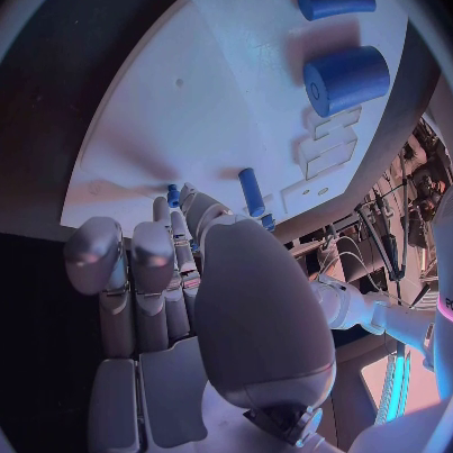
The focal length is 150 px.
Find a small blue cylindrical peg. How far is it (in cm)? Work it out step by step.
Location: (254, 201)
Opposite edges: (245, 169), (258, 215)
Span in pixels = √((258 - 245)² + (215 - 169)²) = 48 px
Real span ≈ 4.2 cm
Distance = focal length · real span / span in pixels = 150 · 4.2 / 48 = 13.1 cm
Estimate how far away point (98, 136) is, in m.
0.078
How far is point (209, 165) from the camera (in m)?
0.145
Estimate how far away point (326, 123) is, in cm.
10.0
